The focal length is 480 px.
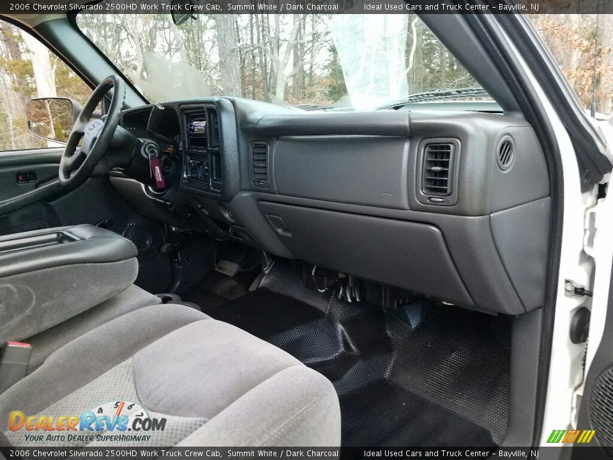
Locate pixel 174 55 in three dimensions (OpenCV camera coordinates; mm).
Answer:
(-680, -901, 2467)

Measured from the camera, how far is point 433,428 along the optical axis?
158 centimetres

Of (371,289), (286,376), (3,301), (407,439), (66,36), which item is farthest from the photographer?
(66,36)

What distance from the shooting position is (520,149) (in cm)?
114

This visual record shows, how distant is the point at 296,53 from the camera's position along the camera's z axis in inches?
84.0

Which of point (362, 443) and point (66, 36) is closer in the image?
point (362, 443)

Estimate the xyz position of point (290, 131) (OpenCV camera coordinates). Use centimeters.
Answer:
(-5, -32, 157)

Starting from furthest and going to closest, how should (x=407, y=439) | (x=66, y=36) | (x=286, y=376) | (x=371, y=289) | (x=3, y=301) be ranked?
(x=66, y=36) → (x=371, y=289) → (x=407, y=439) → (x=3, y=301) → (x=286, y=376)

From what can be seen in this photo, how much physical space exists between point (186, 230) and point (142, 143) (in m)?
0.76

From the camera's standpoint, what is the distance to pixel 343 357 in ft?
6.51

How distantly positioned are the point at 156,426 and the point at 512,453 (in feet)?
3.38

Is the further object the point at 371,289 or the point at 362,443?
the point at 371,289

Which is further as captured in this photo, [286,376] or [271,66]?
[271,66]

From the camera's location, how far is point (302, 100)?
6.97 feet

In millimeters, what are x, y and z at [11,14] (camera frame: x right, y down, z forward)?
(-1327, -971, 2154)

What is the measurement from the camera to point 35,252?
124 centimetres

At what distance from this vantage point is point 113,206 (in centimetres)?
259

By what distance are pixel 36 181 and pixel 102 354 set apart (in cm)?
169

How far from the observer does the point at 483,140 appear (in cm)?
108

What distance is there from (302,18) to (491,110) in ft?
3.28

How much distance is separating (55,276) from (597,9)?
55.5 inches

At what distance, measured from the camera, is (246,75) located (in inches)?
94.8

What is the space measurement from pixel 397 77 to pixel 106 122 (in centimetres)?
104
